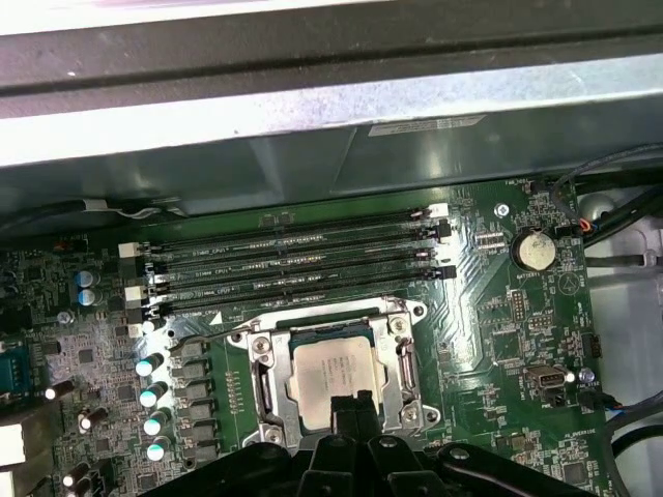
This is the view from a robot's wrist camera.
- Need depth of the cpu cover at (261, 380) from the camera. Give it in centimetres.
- 20.5 cm.
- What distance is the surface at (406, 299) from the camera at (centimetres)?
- 21.4 cm.
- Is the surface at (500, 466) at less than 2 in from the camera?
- Nope.
